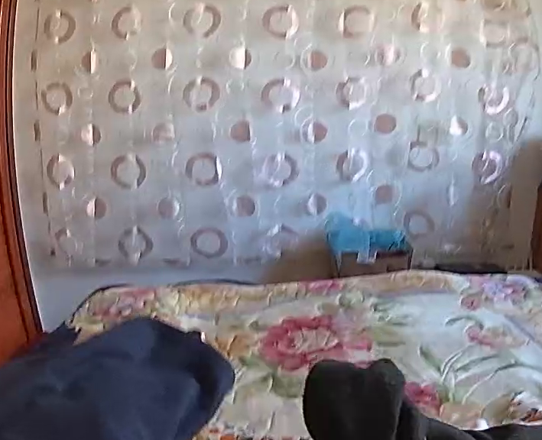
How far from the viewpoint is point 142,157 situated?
1908 mm

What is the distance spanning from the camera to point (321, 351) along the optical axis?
973 mm

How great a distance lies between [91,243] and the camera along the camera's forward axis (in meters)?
1.960

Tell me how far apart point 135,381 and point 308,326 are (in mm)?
889

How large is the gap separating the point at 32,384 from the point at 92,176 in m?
1.833

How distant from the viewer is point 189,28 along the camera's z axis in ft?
5.942

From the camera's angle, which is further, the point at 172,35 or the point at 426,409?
the point at 172,35

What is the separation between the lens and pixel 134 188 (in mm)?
1931

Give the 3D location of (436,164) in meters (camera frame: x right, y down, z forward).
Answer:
(0.694, -0.257, 1.956)

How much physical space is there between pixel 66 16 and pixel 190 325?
1.473 m

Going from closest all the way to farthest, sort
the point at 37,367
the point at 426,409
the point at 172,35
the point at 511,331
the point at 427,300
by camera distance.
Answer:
the point at 37,367 → the point at 426,409 → the point at 511,331 → the point at 427,300 → the point at 172,35

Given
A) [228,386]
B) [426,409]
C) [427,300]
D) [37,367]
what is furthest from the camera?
[427,300]

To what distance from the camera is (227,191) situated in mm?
1960

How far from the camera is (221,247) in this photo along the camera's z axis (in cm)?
200.4

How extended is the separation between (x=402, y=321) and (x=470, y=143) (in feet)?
3.792

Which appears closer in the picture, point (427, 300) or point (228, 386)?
point (228, 386)

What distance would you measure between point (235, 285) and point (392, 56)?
3.843ft

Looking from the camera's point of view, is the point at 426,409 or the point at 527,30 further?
the point at 527,30

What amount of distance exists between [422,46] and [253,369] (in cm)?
154.9

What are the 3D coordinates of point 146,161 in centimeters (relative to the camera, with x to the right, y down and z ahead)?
(-51.7, -25.5, 191.3)

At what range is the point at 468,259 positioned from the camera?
2015 mm

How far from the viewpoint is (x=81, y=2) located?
1748 millimetres

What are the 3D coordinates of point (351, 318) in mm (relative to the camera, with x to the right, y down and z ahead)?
(193, 239, 1118)
